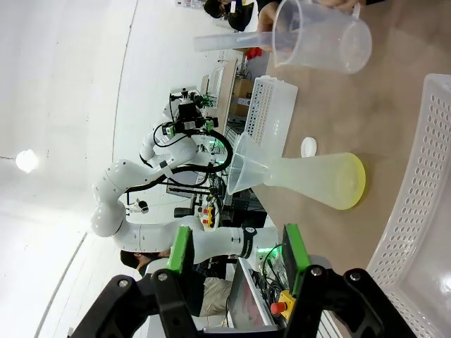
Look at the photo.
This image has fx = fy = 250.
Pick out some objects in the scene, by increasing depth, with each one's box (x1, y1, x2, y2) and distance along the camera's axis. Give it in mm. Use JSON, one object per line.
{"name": "white plastic basket", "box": [367, 74, 451, 338], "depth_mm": 265}
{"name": "clear plastic funnel", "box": [228, 133, 366, 210], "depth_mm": 389}
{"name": "white round cap", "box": [301, 137, 317, 158], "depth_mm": 585}
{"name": "white plastic basket", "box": [245, 76, 297, 156], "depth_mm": 681}
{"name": "red emergency stop button", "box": [271, 302, 287, 315], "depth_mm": 706}

